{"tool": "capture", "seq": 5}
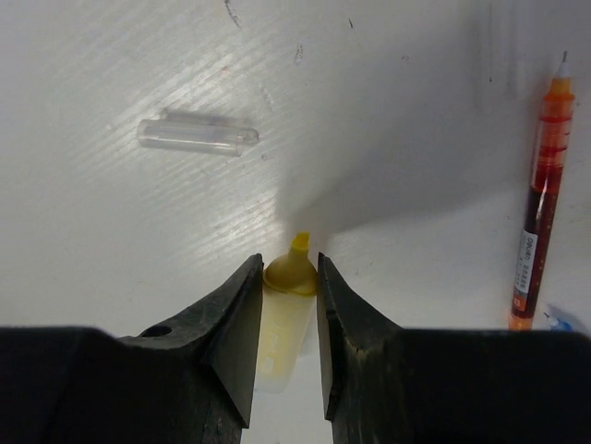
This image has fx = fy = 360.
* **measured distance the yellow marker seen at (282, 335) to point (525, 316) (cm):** 11.1
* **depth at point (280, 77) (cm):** 13.4
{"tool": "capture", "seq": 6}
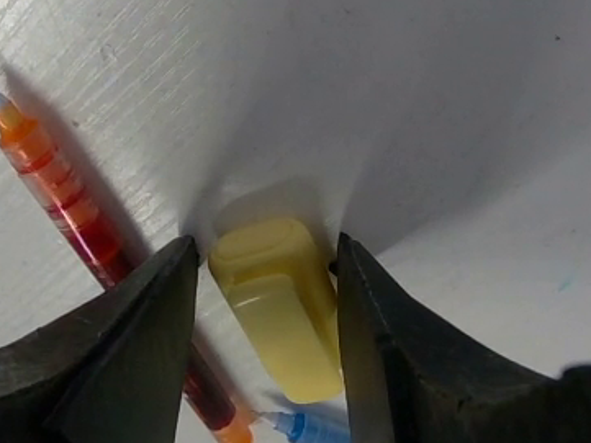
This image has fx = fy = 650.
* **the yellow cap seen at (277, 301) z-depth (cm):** 13.8
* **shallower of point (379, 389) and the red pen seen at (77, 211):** point (379, 389)
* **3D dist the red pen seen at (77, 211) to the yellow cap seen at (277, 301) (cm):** 4.6
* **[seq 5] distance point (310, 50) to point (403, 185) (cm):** 6.3
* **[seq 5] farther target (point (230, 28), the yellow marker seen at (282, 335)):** yellow marker seen at (282, 335)
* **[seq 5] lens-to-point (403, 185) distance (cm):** 14.8
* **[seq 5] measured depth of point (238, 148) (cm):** 14.8
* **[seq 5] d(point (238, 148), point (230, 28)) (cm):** 4.4
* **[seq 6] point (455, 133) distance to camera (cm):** 13.2
